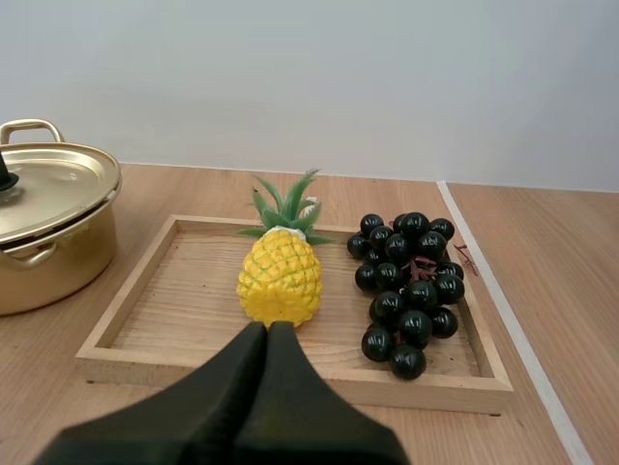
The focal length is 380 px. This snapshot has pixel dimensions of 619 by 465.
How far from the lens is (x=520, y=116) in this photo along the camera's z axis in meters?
0.429

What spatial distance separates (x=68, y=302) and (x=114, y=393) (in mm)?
100

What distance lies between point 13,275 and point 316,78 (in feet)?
1.082

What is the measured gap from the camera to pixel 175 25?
1.268 ft

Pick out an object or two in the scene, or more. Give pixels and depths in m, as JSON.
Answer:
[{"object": "grapes", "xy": [405, 291], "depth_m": 0.253}, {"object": "pineapple", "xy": [280, 275], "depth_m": 0.231}]

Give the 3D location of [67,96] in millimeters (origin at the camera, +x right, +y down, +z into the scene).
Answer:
(-290, -164, 435)

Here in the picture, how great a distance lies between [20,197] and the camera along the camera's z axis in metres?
0.271

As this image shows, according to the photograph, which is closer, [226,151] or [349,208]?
[349,208]

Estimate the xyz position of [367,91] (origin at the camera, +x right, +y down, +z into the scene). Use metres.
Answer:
(0.060, -0.162, 0.420)

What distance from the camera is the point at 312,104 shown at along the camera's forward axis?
0.430 metres

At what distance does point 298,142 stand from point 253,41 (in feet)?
0.398

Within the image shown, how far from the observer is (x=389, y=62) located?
0.401 meters

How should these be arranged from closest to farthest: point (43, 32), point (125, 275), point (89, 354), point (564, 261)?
point (89, 354)
point (125, 275)
point (564, 261)
point (43, 32)

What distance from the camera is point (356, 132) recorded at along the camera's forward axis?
448 mm

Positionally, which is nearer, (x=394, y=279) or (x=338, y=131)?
(x=394, y=279)

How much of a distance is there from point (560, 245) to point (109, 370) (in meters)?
0.413

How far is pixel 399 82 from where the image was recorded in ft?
1.353

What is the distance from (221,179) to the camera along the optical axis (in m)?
0.460
